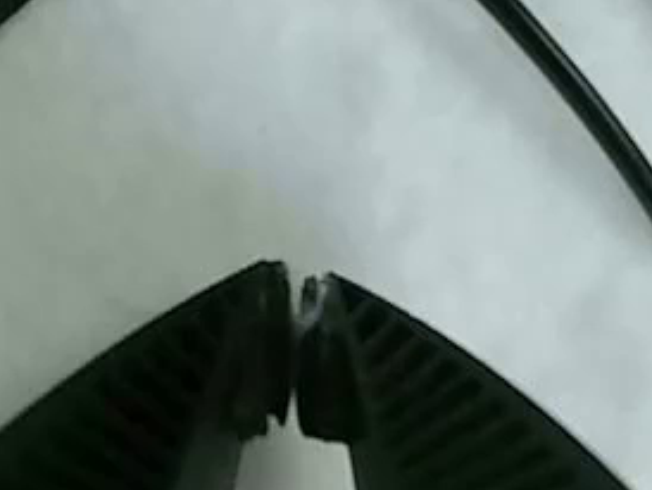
Tell me the distance from the viewpoint to the spot at pixel (x=255, y=215). Give it in inches.
Answer: around 5 in
How far is the spot at pixel (x=439, y=5) from where the picture was taken, in inches?
Answer: around 5 in
What's the depth of the spot at pixel (x=610, y=436) in this frame, in inches?
Answer: around 5 in
What's the depth of the spot at pixel (x=65, y=82) in this frame, in inches?
Answer: around 6 in
What's the as-the-crow-flies distance from the spot at pixel (x=619, y=174) to the spot at pixel (x=74, y=98), in inches?
Answer: around 3 in
Give me the depth of the spot at pixel (x=619, y=174). Give it in inches.
Answer: around 5 in
From this vantage point, how far off is the spot at pixel (x=74, y=98), in inches?
Answer: around 6 in
